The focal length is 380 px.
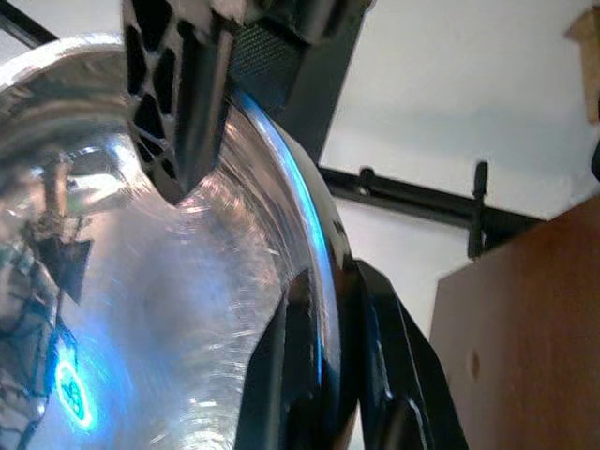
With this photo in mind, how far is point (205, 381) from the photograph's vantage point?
0.123 metres

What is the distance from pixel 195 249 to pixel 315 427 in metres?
0.084

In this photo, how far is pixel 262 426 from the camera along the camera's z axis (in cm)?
6.4

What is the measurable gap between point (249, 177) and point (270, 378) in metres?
0.064

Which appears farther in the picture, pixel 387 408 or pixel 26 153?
pixel 26 153

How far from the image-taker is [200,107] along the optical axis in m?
0.093

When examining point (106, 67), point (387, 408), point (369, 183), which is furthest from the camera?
point (369, 183)

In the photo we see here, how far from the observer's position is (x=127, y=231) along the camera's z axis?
0.487ft

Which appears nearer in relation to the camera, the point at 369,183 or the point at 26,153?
the point at 26,153

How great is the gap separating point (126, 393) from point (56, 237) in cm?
6.9

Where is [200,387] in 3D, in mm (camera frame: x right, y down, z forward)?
(-33, 54, 124)

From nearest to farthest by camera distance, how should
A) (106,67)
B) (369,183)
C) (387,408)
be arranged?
(387,408)
(106,67)
(369,183)

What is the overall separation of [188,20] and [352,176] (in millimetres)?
657

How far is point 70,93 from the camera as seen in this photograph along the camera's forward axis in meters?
0.132

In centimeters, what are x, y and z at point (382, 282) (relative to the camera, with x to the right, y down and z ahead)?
(1.8, 1.3, 8.7)

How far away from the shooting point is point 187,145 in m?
0.101

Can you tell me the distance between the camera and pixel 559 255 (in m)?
0.287

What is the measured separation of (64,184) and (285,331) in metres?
0.126

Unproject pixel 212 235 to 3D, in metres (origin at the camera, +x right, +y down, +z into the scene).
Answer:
(-0.031, 0.004, 0.132)

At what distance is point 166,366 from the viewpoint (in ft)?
0.433

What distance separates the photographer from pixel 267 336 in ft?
0.255

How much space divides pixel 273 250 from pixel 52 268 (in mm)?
98

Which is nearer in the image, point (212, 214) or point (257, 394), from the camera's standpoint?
point (257, 394)
